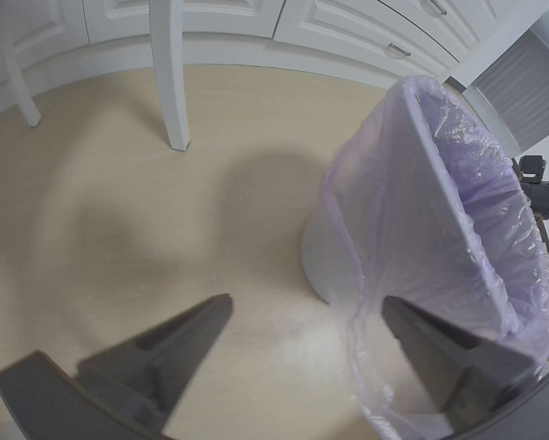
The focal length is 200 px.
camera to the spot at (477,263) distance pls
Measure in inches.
It's roughly 2.0 inches from the lens.
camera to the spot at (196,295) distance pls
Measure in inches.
It's roughly 9.4 inches from the lens.
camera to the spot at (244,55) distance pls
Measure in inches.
It's roughly 15.1 inches from the lens.
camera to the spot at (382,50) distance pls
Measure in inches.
It's roughly 15.6 inches from the lens.
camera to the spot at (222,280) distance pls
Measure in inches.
It's roughly 9.9 inches from the lens.
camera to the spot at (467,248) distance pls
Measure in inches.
It's roughly 2.1 inches from the lens.
